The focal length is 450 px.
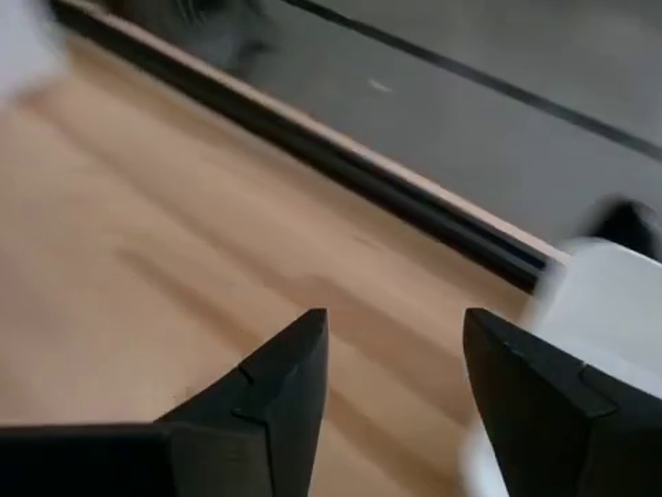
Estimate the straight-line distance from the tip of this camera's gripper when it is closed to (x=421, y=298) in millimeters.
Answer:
176

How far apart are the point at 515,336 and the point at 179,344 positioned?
23.0cm

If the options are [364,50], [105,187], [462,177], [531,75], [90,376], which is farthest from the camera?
[364,50]

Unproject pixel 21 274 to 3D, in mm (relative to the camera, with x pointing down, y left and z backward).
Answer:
(17, 204, -307)

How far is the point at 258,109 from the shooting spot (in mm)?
358

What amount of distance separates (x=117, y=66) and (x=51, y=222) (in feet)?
0.575

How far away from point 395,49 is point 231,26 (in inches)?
25.87

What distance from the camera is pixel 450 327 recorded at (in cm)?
26.7

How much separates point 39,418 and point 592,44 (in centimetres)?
202.1

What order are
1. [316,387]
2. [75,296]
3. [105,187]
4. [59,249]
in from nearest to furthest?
[316,387] → [75,296] → [59,249] → [105,187]

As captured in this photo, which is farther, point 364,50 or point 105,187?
point 364,50

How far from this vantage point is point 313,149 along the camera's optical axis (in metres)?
0.335

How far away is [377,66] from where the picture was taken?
5.800 feet

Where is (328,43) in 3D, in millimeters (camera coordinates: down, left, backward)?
(-854, 5, -1863)

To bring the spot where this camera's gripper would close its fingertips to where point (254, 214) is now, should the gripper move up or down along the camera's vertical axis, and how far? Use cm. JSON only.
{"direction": "up", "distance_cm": 4.2}

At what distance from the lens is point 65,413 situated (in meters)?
0.256

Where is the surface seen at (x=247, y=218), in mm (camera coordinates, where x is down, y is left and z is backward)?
(-21, 58, -321)

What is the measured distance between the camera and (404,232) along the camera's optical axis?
30.6 cm

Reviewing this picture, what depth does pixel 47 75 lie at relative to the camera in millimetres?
420

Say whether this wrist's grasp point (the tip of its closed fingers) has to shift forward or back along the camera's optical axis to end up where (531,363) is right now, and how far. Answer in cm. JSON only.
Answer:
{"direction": "back", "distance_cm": 3.5}

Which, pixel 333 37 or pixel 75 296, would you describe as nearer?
pixel 75 296

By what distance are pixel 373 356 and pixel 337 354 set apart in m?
0.021

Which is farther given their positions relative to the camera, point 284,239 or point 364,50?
point 364,50

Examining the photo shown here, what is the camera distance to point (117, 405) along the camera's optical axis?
0.256 meters

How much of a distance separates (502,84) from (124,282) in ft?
5.638

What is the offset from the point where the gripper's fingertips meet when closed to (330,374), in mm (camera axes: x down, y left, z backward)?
(54, 18, -149)

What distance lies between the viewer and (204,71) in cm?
38.7
